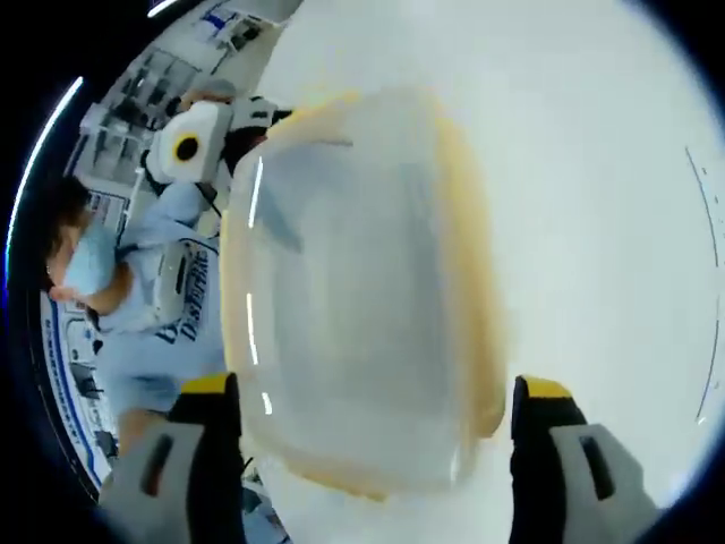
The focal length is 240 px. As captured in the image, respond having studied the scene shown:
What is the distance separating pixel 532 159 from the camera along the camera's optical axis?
0.427 feet

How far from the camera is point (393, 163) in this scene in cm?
17.4

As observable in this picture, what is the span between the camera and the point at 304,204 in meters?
0.207

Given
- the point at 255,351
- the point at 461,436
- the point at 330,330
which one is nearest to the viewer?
the point at 461,436

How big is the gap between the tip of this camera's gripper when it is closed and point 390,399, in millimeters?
50

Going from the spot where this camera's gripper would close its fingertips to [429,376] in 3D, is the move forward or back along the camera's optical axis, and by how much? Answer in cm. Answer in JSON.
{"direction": "forward", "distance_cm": 2.3}

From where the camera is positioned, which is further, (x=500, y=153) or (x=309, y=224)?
(x=309, y=224)

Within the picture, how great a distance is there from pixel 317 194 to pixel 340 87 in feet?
0.466

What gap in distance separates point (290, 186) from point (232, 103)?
107 millimetres

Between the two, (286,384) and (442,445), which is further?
(286,384)

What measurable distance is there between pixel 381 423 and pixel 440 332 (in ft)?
0.288

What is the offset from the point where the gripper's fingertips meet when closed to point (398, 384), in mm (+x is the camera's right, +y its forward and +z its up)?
(4, 31, -24)

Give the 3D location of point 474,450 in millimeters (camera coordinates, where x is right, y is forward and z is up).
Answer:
(72, 130, -131)

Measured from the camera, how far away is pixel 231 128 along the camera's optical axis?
0.500 ft

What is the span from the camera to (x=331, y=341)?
184mm

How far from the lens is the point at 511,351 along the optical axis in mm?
130

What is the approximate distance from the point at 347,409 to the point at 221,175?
244 millimetres

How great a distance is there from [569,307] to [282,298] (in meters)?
0.232

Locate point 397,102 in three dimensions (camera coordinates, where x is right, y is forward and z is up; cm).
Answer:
(1.8, 17.8, 15.8)

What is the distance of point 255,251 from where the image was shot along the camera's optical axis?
0.758 feet

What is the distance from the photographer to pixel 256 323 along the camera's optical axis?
8.77 inches

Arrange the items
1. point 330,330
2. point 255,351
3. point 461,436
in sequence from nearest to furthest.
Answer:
point 461,436 → point 330,330 → point 255,351

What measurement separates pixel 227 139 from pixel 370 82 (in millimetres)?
157

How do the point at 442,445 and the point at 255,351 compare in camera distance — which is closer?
the point at 442,445

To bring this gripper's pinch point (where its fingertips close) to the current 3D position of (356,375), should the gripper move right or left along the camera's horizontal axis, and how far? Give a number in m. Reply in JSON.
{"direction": "left", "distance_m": 0.028}

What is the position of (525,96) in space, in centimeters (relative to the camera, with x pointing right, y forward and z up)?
(12.5, 13.0, 15.1)

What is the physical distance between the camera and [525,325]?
0.422 ft
